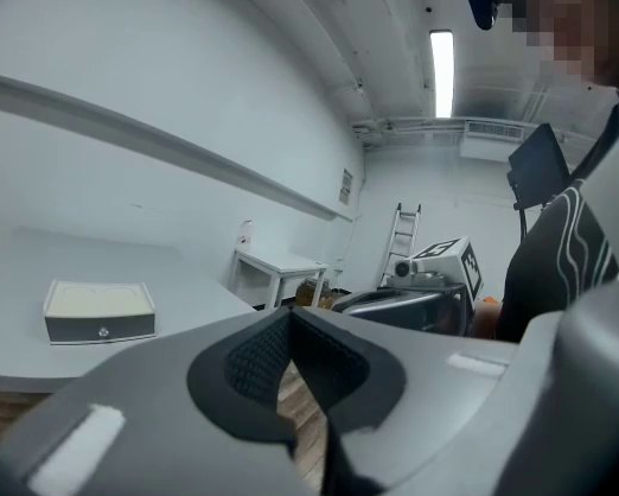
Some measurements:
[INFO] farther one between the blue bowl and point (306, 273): Not in view.
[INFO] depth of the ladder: 2.96 metres.
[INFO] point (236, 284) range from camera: 1.67 metres.
